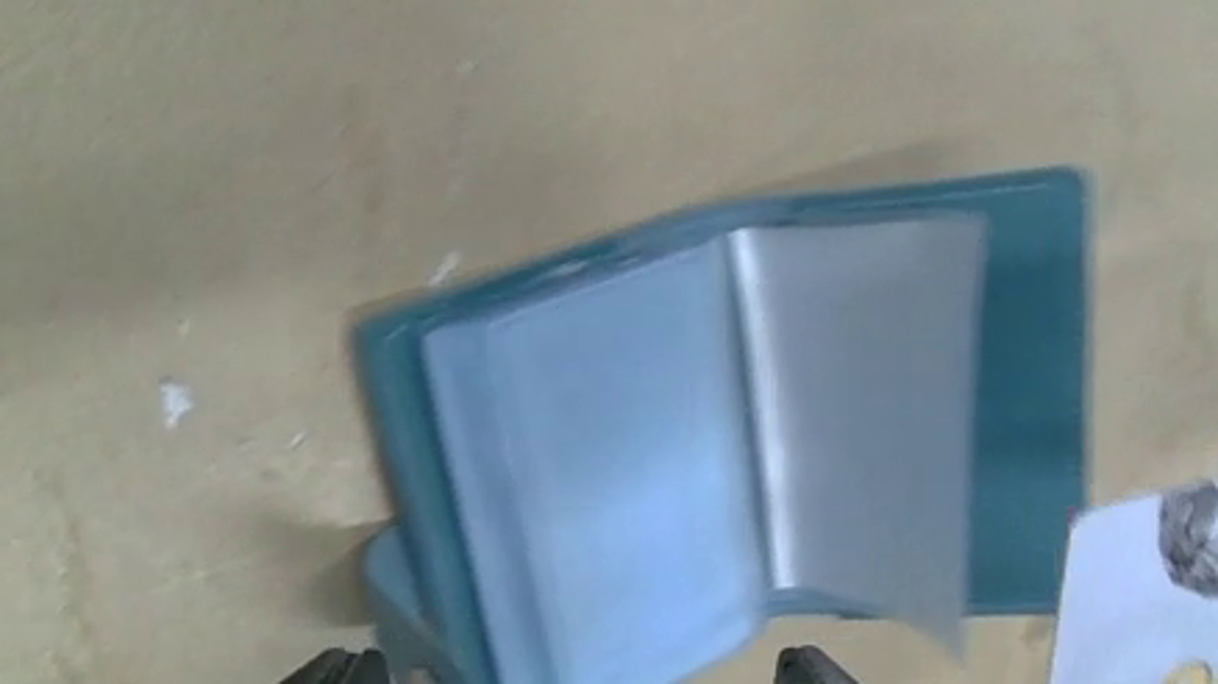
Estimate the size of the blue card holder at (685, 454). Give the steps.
Actual size ~ 15.5 cm
Opposite edges: (365, 555), (1086, 346)
Size in pixels = sqrt((1086 - 365)**2 + (555 - 346)**2) = 751 px
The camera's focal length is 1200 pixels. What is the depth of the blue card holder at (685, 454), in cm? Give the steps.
Depth = focal length * actual size / size in pixels = 1200 * 15.5 / 751 = 24.8 cm
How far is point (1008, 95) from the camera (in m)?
0.301
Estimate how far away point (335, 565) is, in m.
0.227
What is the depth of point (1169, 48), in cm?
33.4
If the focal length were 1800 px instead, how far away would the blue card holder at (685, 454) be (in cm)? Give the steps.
Depth = focal length * actual size / size in pixels = 1800 * 15.5 / 751 = 37.2 cm
